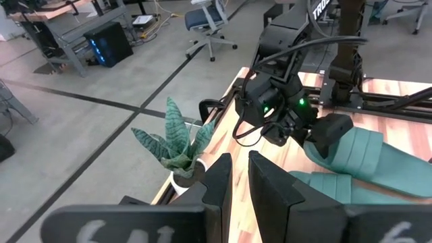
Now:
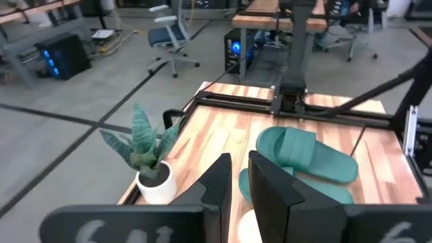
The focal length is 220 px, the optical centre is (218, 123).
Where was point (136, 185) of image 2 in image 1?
[170, 184]
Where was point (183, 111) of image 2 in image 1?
[221, 100]
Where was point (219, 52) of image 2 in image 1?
[257, 32]
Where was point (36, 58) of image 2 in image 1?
[85, 47]
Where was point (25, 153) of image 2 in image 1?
[79, 136]
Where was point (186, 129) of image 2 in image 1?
[223, 122]
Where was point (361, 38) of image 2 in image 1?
out of view
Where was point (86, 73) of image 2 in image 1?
[128, 60]
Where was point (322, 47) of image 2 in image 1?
[380, 19]
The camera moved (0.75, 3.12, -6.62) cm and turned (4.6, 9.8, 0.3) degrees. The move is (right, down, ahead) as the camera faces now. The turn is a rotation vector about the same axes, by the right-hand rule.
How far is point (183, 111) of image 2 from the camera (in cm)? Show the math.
Match in image 1: (221, 100)
Lens distortion: small
Without the rotation = (221, 100) rotated by (-4.6, -9.8, -0.3) degrees = (183, 118)
Shift in y = 118 − 111 = 7 px, too small to triangulate
Depth by eye ≈ 86.3 cm
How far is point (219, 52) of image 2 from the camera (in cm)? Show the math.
Match in image 1: (257, 32)
Lens distortion: small
Without the rotation = (257, 32) rotated by (-4.6, -9.8, -0.3) degrees = (218, 53)
Shift in x = 218 − 219 = -1 px, too small to triangulate
Depth by eye ≈ 342.5 cm
